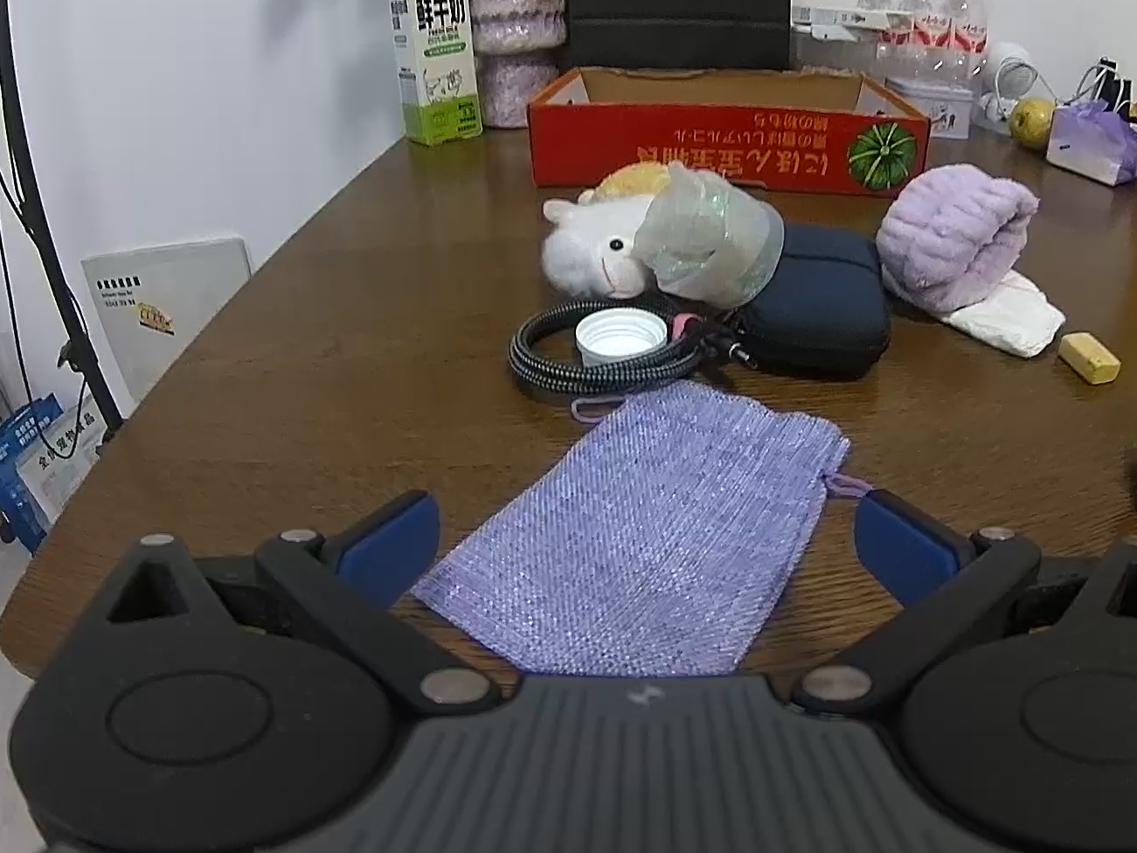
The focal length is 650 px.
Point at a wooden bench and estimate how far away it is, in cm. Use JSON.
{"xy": [319, 312], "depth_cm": 35.1}
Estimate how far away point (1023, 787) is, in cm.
3.8
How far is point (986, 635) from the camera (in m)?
0.07
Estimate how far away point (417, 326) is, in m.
0.34
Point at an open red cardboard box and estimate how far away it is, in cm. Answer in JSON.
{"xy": [726, 137], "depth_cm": 49.1}
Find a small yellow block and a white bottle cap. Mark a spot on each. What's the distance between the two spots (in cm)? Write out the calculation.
Small yellow block: pixel (1091, 357), depth ≈ 27.7 cm
White bottle cap: pixel (620, 336), depth ≈ 29.0 cm
Difference in the image plane ≈ 23.8 cm
Depth difference = 29.0 - 27.7 = 1.3 cm
Distance = √(difference in the image plane² + depth difference²) = √(23.8² + 1.3²) = 23.8 cm
